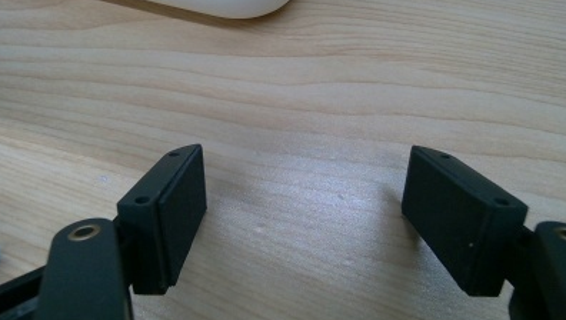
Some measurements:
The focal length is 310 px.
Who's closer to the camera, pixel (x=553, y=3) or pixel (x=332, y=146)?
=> Pixel (x=332, y=146) is nearer the lens.
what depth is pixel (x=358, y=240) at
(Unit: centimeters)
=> Pixel (x=358, y=240) sits about 9.9 centimetres away.
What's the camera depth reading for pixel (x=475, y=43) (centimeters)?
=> Roughly 14.2 centimetres from the viewpoint.
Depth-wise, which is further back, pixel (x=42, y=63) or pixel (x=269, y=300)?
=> I'd go with pixel (x=42, y=63).
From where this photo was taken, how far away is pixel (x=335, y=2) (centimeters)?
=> 15.4 centimetres from the camera.
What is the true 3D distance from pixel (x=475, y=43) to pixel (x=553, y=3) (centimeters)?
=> 5.6 centimetres
